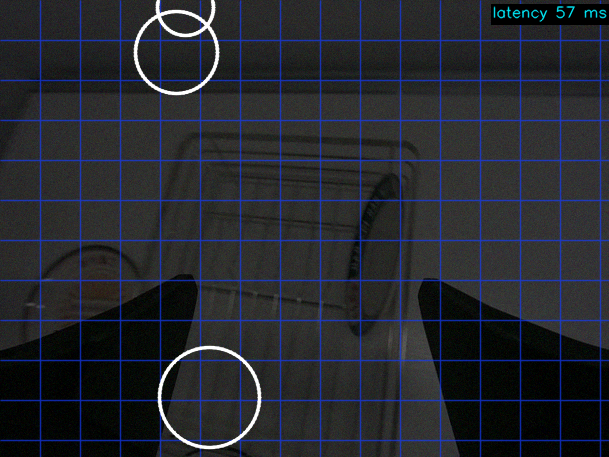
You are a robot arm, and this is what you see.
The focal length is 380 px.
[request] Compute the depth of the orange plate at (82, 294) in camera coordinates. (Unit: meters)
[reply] Roughly 0.566 metres.
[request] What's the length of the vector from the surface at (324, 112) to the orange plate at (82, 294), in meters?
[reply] Roughly 0.468 metres.
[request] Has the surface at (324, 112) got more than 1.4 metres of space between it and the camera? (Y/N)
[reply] N.
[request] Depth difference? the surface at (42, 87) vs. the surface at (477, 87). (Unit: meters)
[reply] Roughly 0.175 metres.
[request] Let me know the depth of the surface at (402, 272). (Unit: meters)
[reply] Roughly 0.492 metres.
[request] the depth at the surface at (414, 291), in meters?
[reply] Roughly 0.484 metres.
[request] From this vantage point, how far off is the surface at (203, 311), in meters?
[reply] Roughly 0.526 metres.
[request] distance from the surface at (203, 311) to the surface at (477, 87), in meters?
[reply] Roughly 0.523 metres.
